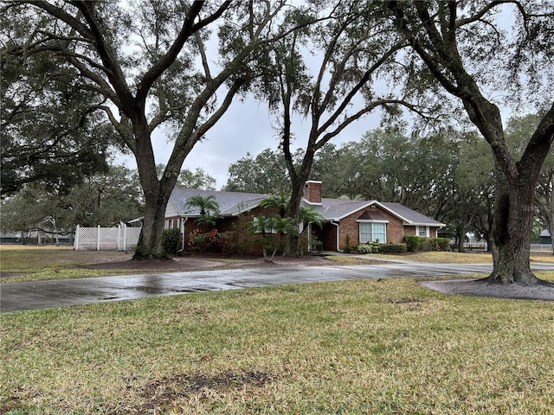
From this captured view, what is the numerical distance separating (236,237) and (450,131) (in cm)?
1237

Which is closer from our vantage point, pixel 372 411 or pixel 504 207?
pixel 372 411

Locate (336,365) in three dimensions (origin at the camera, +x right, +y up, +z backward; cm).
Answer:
(58, -154, -396)

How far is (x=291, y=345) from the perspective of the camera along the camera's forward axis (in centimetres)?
464

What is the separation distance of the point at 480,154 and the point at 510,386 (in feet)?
119

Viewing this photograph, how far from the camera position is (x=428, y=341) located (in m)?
4.80

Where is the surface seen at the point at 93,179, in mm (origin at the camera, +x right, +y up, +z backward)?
(-19521, 2986, -43031)

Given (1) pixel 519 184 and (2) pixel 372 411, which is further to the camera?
(1) pixel 519 184

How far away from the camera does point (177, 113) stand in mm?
20125

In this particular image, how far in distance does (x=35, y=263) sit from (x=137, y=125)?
7.44 m

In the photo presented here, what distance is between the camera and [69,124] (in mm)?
19141

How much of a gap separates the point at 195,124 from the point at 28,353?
46.3ft

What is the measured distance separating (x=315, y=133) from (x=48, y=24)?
1191cm

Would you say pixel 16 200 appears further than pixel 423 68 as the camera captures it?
Yes

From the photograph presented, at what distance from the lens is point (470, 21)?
11062 mm

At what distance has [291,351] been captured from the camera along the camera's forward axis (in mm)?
4406

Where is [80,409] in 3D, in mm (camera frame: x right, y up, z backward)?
(-1457, -1502, -3014)

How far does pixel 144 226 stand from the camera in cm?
1645

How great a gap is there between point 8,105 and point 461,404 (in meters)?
20.0

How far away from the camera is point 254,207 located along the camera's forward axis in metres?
24.1

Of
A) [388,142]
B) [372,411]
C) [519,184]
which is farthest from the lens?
[388,142]

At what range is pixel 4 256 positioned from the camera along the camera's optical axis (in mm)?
23359

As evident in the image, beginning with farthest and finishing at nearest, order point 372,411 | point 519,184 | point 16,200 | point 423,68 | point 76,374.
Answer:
point 16,200 → point 423,68 → point 519,184 → point 76,374 → point 372,411
